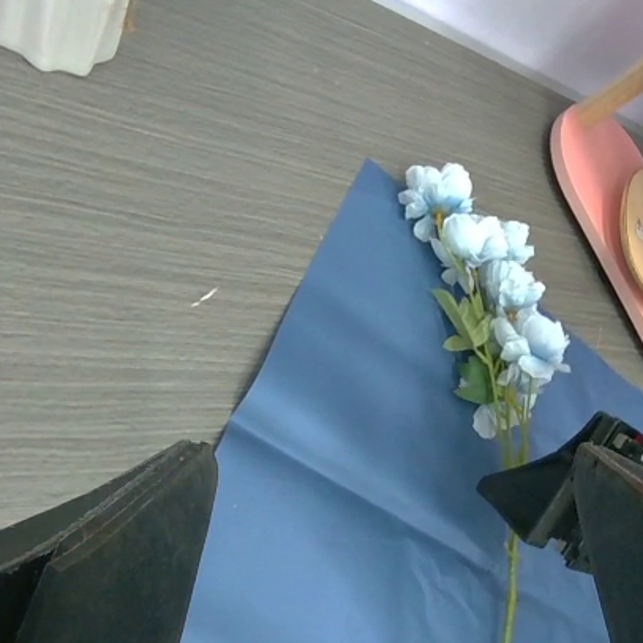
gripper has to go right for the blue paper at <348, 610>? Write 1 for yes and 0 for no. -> 0
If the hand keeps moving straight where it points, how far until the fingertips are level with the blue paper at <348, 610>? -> 0.065 m.
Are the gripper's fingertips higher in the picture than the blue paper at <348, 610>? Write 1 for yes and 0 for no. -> 1.
